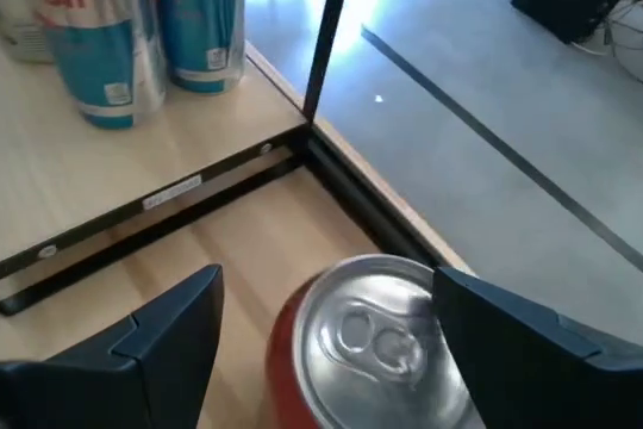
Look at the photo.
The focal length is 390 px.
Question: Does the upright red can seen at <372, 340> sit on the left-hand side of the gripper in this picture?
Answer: no

